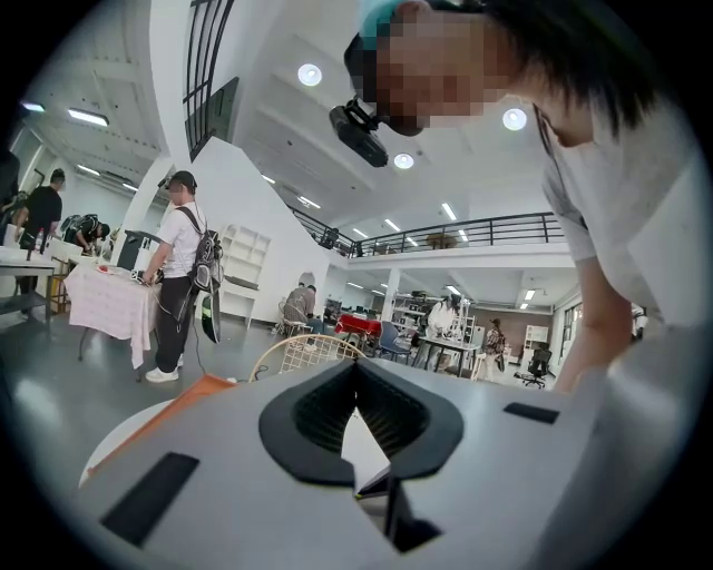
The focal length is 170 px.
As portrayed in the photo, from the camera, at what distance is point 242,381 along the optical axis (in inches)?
50.67

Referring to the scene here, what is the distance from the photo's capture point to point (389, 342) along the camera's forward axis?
279.5 centimetres

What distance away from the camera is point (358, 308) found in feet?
27.445

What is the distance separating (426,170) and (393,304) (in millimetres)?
4707

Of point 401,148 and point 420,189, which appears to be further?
point 420,189

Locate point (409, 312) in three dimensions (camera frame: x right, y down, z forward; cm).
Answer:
(151.4, 85.6, 455.0)

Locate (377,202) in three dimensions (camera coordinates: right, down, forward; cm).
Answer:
(94.3, -350.4, 689.9)

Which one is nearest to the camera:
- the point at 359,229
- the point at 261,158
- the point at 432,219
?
the point at 261,158

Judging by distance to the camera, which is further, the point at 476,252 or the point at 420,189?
the point at 420,189

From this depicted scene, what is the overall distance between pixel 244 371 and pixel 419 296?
411.3 cm

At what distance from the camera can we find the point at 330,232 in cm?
649.4

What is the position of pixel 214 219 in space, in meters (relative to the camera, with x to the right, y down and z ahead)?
(-2.778, -1.226, 2.621)

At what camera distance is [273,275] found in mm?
3532

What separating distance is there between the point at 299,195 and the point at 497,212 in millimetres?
8086

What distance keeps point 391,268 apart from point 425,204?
3437 mm

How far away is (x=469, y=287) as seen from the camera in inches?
217.26

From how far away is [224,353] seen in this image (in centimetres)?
164.7

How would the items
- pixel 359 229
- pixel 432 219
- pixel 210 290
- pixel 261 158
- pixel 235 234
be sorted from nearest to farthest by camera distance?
pixel 210 290, pixel 235 234, pixel 261 158, pixel 432 219, pixel 359 229

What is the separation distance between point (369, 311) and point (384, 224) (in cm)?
455.0

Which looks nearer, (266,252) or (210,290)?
(210,290)

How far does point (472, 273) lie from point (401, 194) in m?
4.136

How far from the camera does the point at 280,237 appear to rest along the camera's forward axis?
3.645 metres

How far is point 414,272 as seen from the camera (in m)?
5.225
